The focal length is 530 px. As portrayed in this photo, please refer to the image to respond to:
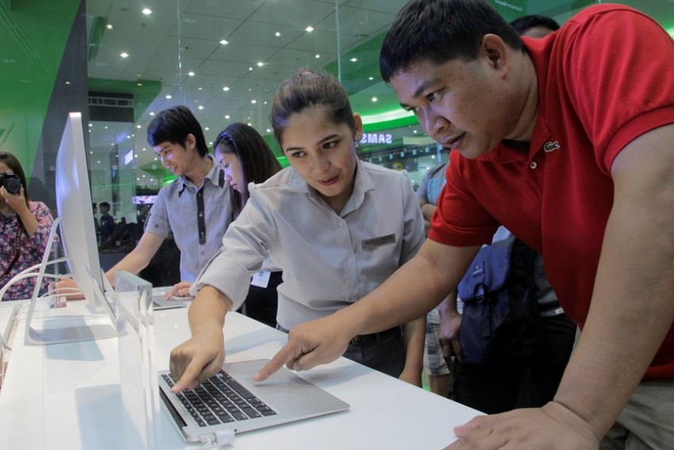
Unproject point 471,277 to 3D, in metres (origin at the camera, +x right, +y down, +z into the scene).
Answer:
(0.42, 0.16, 1.64)

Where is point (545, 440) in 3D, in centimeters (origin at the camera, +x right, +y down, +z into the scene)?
(22, 23, 57)

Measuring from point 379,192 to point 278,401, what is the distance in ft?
2.28

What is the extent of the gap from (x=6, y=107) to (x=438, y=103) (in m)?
4.38

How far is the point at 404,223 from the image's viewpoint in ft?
4.57

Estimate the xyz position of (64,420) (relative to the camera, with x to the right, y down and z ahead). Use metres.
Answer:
(-0.42, 0.30, 0.81)

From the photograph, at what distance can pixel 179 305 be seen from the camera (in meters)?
1.81

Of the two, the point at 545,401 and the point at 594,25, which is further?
the point at 545,401

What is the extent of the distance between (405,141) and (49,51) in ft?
9.86

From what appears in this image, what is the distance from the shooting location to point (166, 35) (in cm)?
447

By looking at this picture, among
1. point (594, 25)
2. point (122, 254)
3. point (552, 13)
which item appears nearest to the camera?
point (594, 25)

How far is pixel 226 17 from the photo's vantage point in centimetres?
453

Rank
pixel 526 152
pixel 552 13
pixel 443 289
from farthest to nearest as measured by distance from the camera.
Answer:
pixel 552 13 > pixel 443 289 > pixel 526 152

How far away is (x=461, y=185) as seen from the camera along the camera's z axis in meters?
1.07

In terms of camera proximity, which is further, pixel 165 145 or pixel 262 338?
pixel 165 145

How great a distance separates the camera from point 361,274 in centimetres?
132

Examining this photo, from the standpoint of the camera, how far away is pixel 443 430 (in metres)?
0.71

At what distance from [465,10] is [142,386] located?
0.68 meters

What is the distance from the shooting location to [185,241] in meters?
2.58

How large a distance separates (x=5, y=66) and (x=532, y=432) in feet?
15.7

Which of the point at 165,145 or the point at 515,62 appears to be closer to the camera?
the point at 515,62

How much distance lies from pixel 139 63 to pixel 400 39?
4.19 metres

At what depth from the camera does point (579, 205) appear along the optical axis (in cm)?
79
